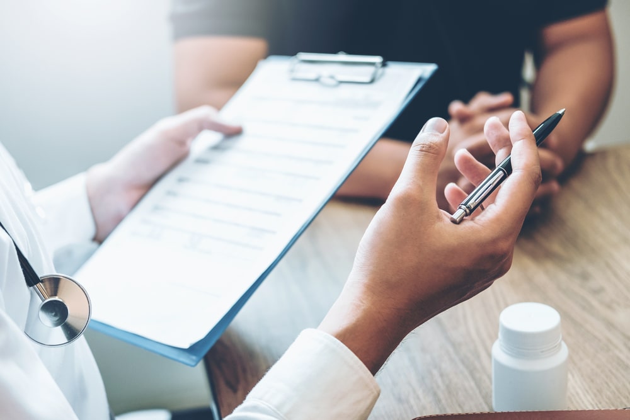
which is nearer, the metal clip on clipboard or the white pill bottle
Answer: The white pill bottle is the nearer one.
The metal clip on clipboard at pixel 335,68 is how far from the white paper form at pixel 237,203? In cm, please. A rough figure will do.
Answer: ~16 centimeters
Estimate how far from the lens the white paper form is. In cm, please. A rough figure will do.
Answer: I'd estimate 70 centimeters.
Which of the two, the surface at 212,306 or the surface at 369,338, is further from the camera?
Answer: The surface at 212,306 lies farther out.
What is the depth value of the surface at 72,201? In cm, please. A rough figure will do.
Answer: 79 centimeters, roughly.
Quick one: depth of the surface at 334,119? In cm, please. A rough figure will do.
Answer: That's 72 centimeters.
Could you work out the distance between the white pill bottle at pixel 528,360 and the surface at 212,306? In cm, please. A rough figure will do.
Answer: Estimated: 22 centimeters.
